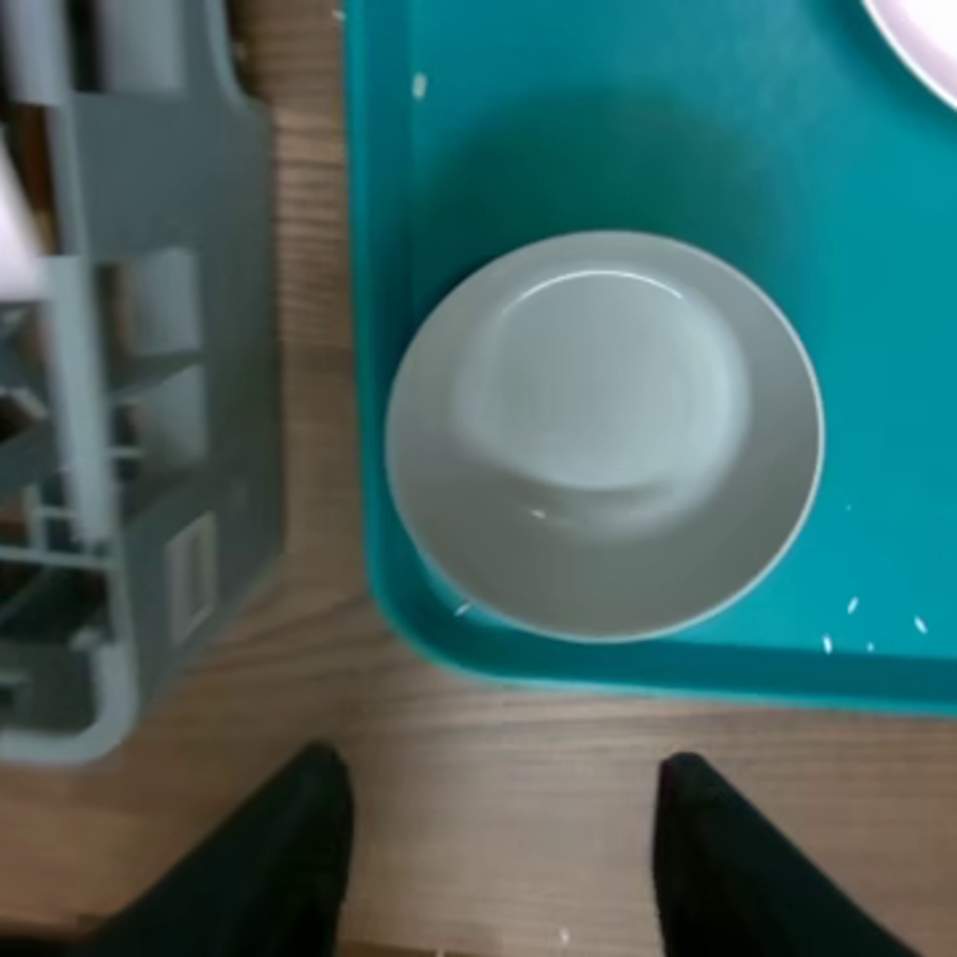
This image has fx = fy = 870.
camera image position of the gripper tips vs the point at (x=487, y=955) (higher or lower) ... higher
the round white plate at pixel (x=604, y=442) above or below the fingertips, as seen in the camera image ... above
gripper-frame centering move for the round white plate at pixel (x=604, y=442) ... right 3.2 cm, down 4.1 cm
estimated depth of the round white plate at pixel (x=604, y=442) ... 28.1 cm
